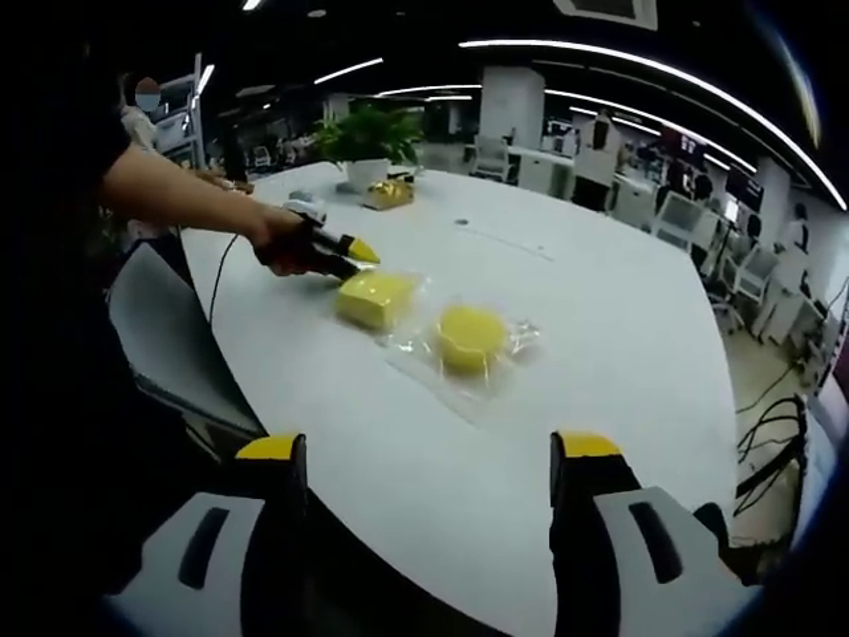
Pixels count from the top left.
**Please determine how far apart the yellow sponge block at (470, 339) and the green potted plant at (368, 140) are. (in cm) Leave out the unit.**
76.9

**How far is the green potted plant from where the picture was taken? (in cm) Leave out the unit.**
75.0

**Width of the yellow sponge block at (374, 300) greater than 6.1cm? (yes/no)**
yes

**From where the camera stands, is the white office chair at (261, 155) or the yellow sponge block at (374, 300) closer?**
yellow sponge block

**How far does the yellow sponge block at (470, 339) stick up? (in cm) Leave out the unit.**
4.0

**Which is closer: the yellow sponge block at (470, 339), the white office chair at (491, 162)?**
yellow sponge block

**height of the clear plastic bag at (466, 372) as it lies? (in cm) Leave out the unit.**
4.0

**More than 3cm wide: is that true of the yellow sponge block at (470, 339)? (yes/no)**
yes

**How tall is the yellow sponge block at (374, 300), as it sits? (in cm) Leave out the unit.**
4.1

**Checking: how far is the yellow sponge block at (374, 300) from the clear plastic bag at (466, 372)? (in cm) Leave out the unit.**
14.2

